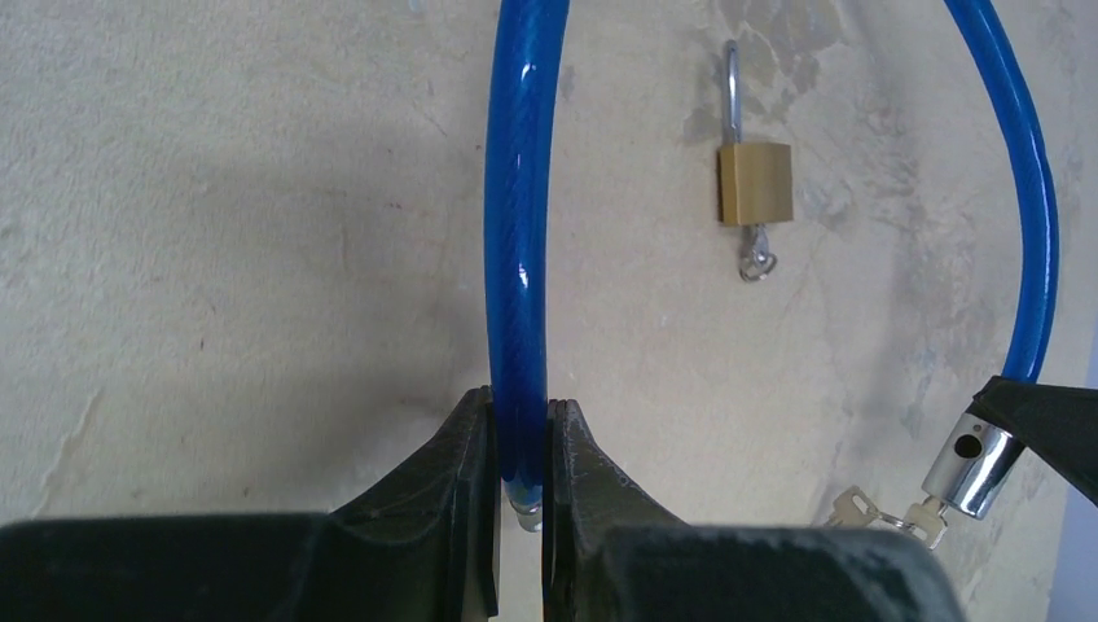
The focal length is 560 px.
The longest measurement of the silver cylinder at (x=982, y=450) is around 39 mm.
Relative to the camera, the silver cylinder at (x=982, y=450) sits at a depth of 235 mm.
